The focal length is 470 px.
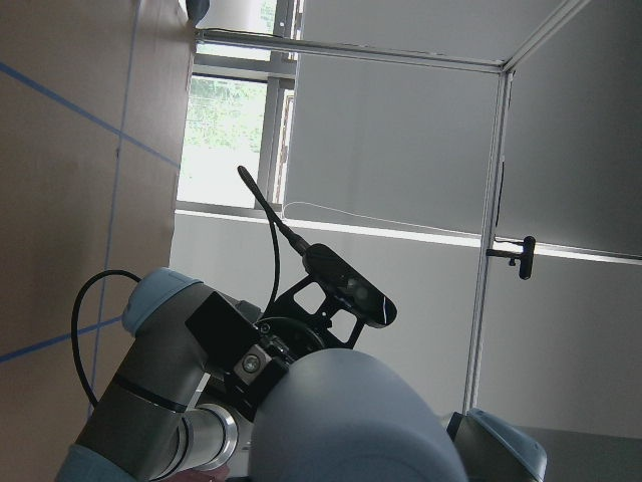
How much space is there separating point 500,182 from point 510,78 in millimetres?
306

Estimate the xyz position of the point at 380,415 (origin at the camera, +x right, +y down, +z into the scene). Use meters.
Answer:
(0.019, 0.055, 0.149)

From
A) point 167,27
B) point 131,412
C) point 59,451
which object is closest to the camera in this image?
point 131,412

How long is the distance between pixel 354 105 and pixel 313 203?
559 millimetres

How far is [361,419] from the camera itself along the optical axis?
0.145 metres

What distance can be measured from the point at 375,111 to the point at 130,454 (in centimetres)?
229.1

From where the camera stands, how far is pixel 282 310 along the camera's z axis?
0.383 m

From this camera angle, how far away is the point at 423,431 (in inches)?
6.04

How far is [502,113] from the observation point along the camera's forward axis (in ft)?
4.527

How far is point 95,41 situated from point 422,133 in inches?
75.19

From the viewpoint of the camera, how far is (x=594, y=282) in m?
2.461

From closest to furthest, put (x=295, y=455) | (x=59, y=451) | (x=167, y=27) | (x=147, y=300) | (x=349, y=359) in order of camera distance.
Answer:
(x=295, y=455) → (x=349, y=359) → (x=147, y=300) → (x=59, y=451) → (x=167, y=27)

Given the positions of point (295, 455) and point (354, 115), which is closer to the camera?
point (295, 455)

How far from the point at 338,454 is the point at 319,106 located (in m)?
2.464

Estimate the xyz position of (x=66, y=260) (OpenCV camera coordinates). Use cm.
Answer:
(-44.6, 3.1, 81.6)

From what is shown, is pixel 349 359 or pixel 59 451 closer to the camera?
pixel 349 359

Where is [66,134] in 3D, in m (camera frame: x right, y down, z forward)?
(-0.421, -0.180, 0.769)

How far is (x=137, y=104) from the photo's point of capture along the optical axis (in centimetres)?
102.5

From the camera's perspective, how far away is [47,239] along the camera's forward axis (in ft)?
2.461

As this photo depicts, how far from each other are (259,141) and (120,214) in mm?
1851

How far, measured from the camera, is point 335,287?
0.369 m

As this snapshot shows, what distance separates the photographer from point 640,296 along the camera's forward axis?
246.1cm

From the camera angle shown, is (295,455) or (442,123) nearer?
(295,455)
